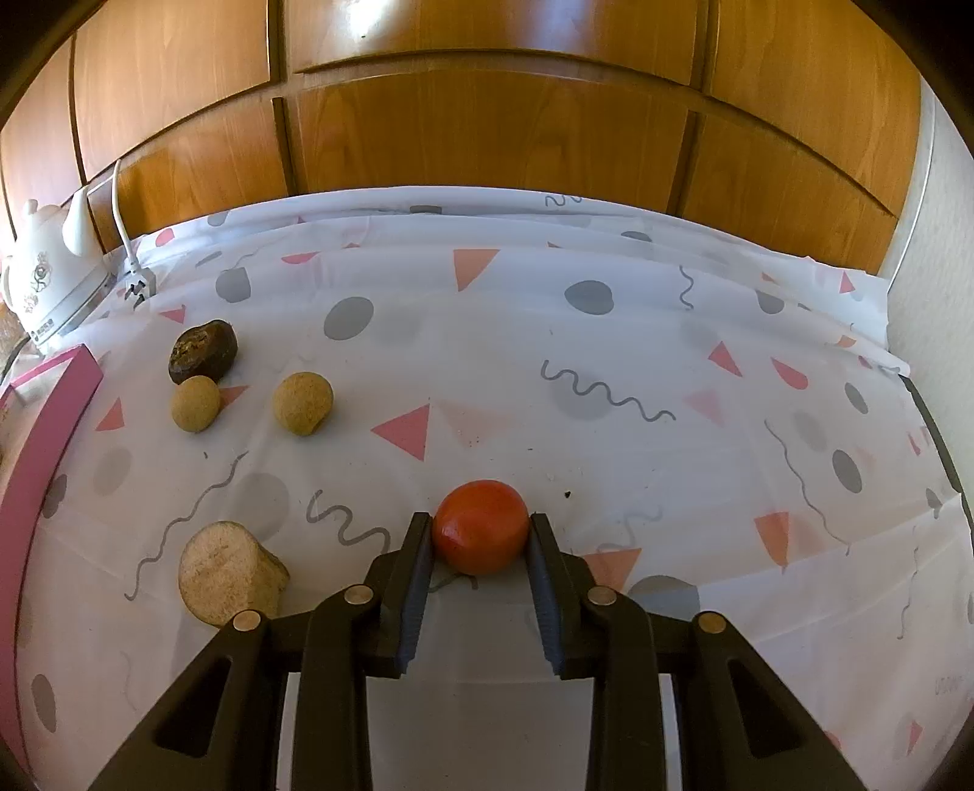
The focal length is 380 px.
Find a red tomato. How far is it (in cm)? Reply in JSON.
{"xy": [481, 520], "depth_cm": 10.5}
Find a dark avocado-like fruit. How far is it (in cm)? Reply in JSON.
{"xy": [204, 350], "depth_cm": 15.2}
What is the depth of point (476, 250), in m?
0.194
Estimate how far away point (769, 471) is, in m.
0.138
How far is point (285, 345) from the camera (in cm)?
18.3
